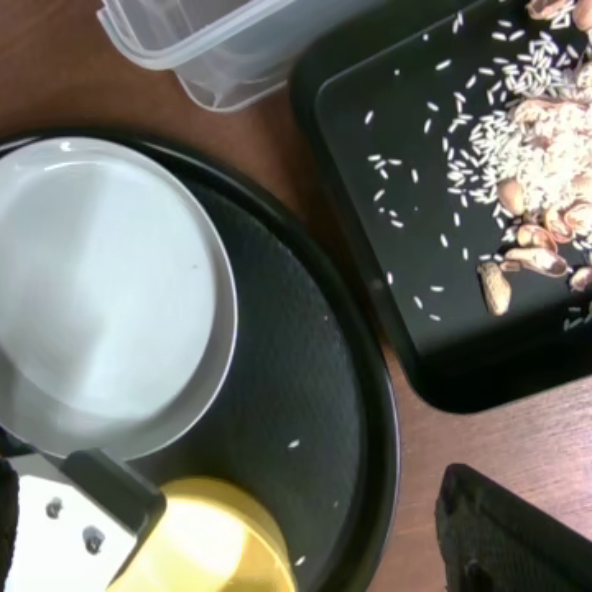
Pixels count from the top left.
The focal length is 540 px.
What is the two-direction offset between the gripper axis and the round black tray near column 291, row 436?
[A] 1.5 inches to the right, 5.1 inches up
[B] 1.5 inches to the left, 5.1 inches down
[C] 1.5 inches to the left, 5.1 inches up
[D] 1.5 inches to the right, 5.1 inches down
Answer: D
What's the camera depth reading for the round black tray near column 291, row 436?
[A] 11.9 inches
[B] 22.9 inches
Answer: A
